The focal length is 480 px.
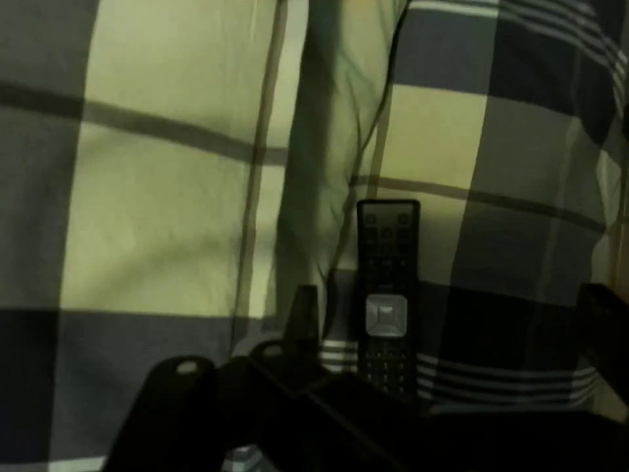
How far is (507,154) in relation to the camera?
1.198 ft

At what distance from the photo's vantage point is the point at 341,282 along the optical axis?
0.40 metres

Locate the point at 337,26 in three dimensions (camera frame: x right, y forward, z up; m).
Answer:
(0.015, 0.310, 0.135)

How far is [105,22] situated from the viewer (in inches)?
7.69

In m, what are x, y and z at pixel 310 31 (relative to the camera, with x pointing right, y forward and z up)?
(-0.002, 0.303, 0.128)

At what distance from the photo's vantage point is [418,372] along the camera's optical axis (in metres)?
0.39

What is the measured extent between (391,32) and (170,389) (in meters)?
0.30

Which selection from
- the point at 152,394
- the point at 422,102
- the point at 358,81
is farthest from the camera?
the point at 422,102

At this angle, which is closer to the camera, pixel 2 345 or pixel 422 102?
pixel 2 345

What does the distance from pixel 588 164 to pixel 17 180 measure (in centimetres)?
39.2

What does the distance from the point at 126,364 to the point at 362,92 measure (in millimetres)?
220

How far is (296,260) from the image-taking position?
0.33m

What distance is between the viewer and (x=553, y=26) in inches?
14.42

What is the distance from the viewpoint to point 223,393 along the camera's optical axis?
11.2 cm

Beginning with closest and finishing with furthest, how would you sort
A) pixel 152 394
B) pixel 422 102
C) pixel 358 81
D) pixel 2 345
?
pixel 152 394
pixel 2 345
pixel 358 81
pixel 422 102

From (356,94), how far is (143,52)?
6.21 inches

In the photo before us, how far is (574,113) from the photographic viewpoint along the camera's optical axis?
370 mm

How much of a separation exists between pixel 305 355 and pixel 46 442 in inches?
5.67

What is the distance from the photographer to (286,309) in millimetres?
337

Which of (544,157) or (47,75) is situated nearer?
(47,75)

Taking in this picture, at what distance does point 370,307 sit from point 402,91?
172 millimetres

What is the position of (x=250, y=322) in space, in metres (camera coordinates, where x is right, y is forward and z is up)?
(-0.030, 0.233, -0.041)

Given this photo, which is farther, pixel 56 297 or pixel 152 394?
pixel 56 297
